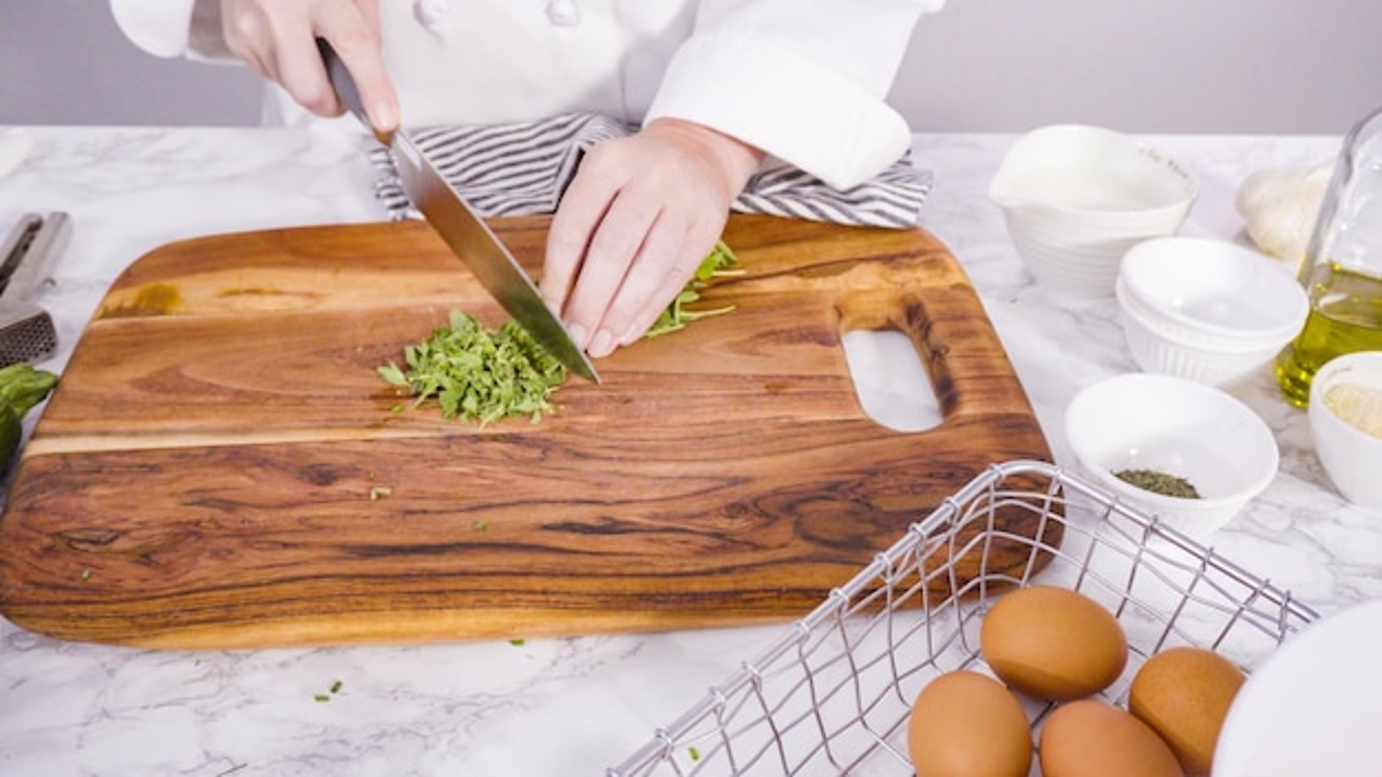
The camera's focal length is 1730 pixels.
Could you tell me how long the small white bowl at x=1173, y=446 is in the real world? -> about 0.100 m
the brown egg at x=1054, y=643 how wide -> about 0.044 m
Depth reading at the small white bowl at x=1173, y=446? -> about 0.809 m
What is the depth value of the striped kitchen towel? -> about 0.995 m
